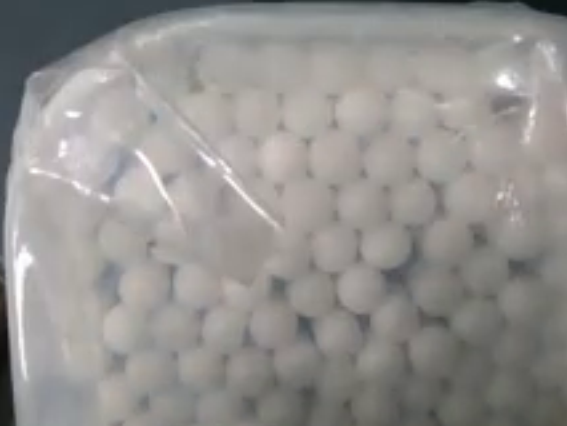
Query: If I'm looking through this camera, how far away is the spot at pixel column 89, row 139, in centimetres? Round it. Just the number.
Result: 8
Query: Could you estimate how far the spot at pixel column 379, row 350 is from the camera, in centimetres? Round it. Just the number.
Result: 8
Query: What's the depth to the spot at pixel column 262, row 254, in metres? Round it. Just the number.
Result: 0.08
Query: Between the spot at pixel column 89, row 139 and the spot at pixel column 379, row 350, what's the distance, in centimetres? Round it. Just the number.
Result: 3
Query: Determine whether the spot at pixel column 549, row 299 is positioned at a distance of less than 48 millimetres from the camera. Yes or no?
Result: No.
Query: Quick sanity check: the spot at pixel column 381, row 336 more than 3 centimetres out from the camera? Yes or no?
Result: Yes.
